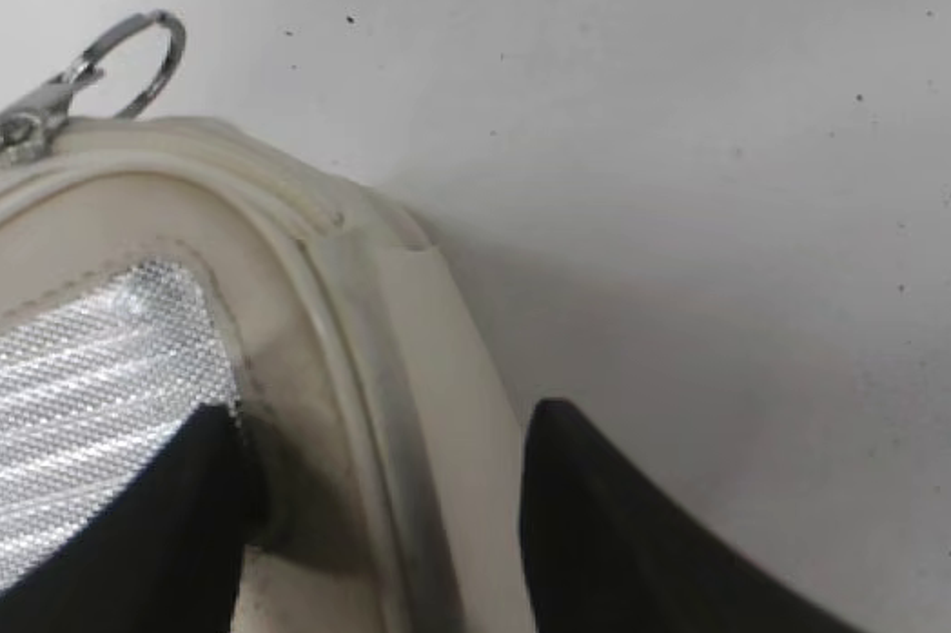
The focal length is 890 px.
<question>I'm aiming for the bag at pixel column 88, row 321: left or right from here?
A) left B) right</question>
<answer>A</answer>
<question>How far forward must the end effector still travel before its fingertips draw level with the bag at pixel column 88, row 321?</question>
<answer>1.0 cm</answer>
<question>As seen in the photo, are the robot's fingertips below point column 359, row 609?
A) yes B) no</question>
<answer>B</answer>
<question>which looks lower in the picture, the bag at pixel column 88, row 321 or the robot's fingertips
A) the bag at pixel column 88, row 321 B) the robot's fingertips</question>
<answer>B</answer>
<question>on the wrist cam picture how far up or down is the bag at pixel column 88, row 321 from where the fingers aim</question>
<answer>2.0 cm up</answer>
